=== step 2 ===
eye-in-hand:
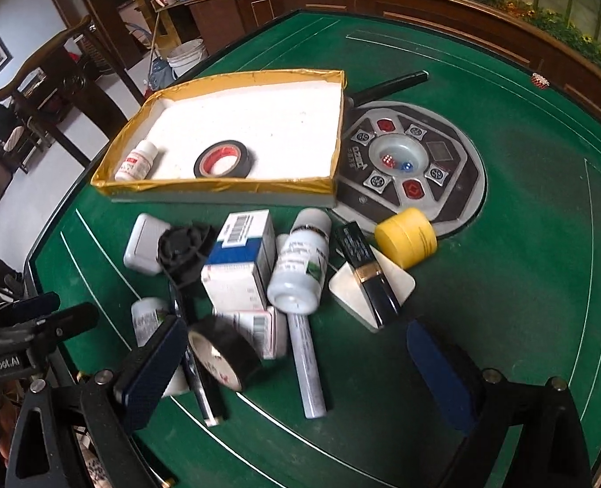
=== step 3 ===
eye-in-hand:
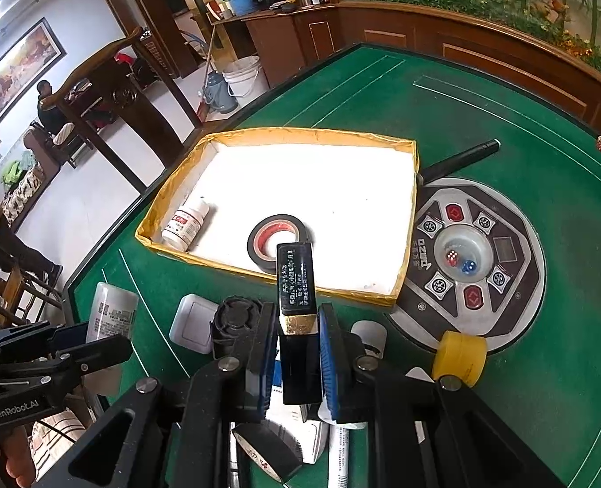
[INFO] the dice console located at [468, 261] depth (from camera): 0.22 m.
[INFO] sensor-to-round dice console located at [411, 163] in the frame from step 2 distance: 0.25 m.
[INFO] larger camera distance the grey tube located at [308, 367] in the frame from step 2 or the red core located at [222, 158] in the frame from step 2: The red core.
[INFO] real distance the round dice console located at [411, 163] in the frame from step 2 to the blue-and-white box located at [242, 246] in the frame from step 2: 0.18 m.
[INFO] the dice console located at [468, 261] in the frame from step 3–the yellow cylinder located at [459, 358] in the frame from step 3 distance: 0.10 m.
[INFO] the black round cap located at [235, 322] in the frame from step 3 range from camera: 0.21 m.
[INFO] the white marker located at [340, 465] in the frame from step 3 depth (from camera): 0.15 m.
